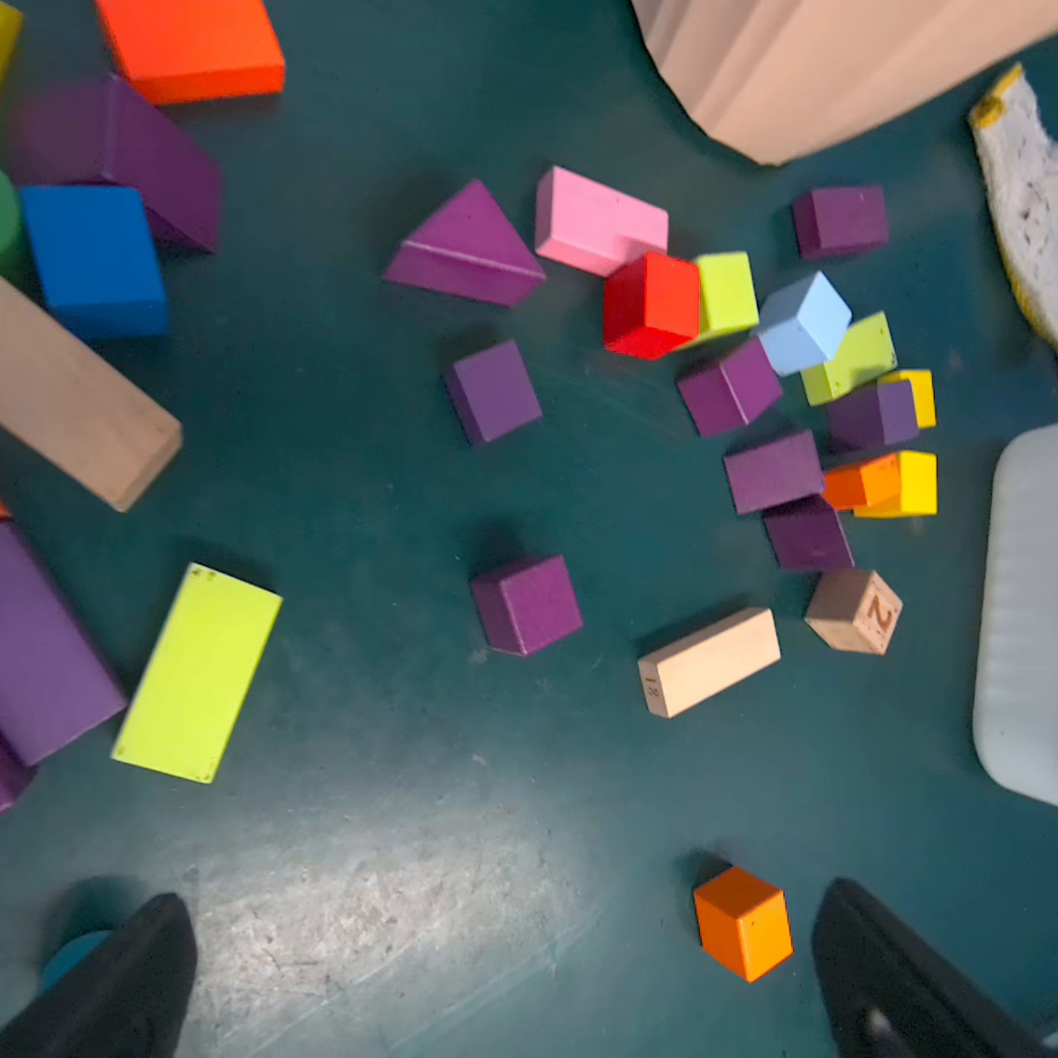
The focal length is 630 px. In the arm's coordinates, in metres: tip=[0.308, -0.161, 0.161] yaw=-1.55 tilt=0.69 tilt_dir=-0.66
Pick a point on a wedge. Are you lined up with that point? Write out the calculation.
Wedge: pixel (463, 250)
Spot straight below the gripper: (312, 716)
Error right in the picture ≈ 0.045 m
Error up in the picture ≈ 0.155 m
Picture right, in the arm's axes = (cos(yaw), sin(yaw)) = (cos(-1.55), sin(-1.55)) = (0.021, -1.000)
Picture up, in the arm's axes = (-sin(yaw), cos(yaw)) = (1.000, 0.021)
Move = error right · picture right + error up · picture up = 0.045 · (0.021, -1.000) + 0.155 · (1.000, 0.021) = (0.156, -0.042) m
Goal = tip + move = (0.308, -0.161) + (0.156, -0.042) = (0.464, -0.203) m
Distance to move = √(0.156² + (-0.042)²) = 0.162 m
Lined up (within 0.02 m)? 0.162 ≥ 0.02, so no
